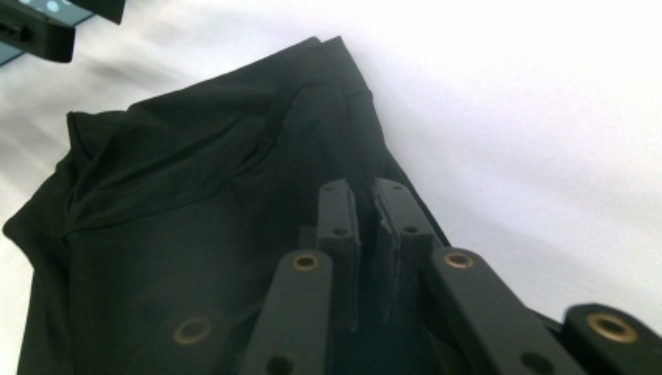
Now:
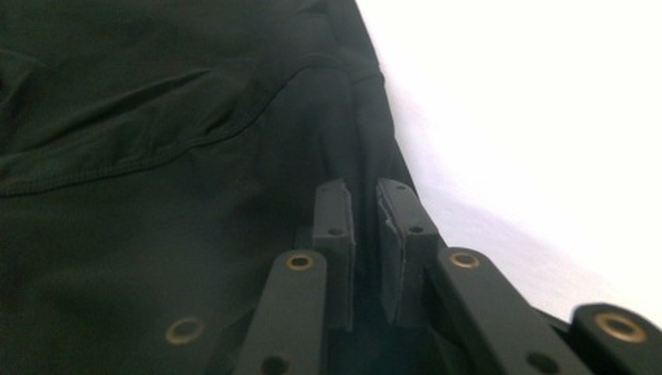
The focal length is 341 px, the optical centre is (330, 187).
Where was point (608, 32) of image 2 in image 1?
[587, 108]
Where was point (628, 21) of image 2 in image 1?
[605, 99]
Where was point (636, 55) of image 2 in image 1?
[611, 131]
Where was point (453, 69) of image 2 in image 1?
[450, 139]
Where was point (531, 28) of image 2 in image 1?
[520, 103]
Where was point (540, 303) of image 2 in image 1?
hidden
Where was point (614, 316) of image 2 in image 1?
on the gripper
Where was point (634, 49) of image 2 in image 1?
[610, 125]
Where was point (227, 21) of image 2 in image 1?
[257, 92]
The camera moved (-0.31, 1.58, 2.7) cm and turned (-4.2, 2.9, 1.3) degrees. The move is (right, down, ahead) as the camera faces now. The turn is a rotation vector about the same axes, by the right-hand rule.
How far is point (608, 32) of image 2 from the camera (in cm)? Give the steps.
Same point in image 1: (587, 108)
Lens distortion: small
With the camera's turn undone = (587, 108) rotated by (4.2, -2.9, -1.3) degrees = (564, 79)
Parallax in y = 79 - 32 = 47 px
Pixels from centre = 79 - 187 = -108 px
Depth = (focal length * move down - pixels from centre * move ahead) / parallax = (341 * 1.58 - (-108) * 2.7) / 47 = (538.78 - (-291.6)) / 47 = 830.38 / 47 = 17.7 cm
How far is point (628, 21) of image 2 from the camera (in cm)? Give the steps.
Same point in image 1: (605, 99)
Lens distortion: small
With the camera's turn undone = (605, 99) rotated by (4.2, -2.9, -1.3) degrees = (581, 70)
Parallax in y = 70 - 21 = 49 px
Pixels from centre = 70 - 187 = -117 px
Depth = (focal length * move down - pixels from centre * move ahead) / parallax = (341 * 1.58 - (-117) * 2.7) / 49 = (538.78 - (-315.9)) / 49 = 854.68 / 49 = 17.4 cm
